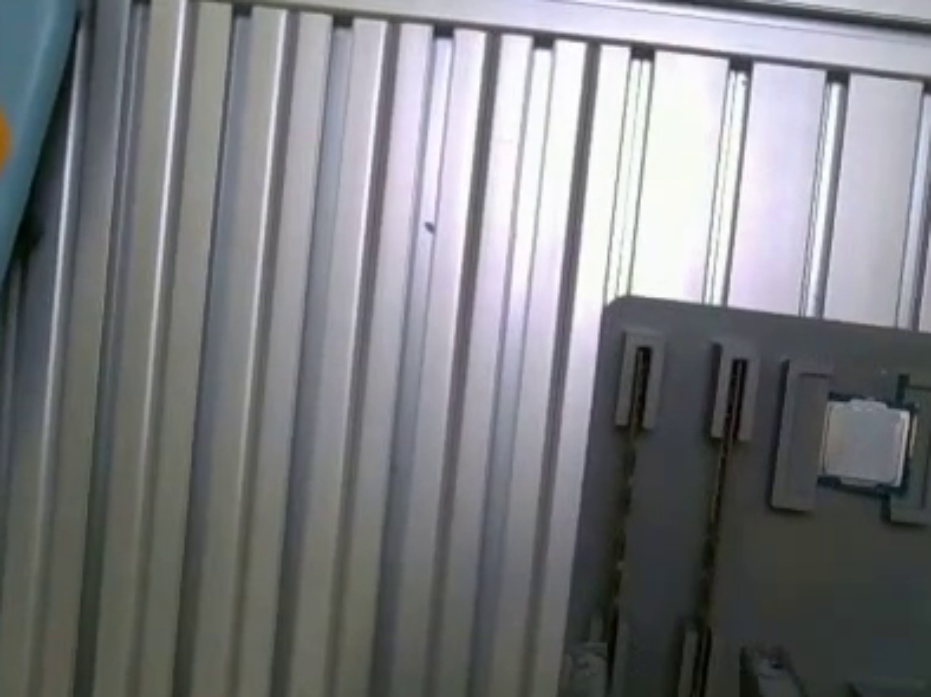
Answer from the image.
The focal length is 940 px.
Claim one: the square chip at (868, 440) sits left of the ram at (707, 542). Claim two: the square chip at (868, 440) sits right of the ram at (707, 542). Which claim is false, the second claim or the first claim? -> The first claim.
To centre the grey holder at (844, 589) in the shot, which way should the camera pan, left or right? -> Right.
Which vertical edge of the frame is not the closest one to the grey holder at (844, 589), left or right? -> Left.
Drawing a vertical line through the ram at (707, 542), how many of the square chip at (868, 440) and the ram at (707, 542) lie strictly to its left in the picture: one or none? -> None.
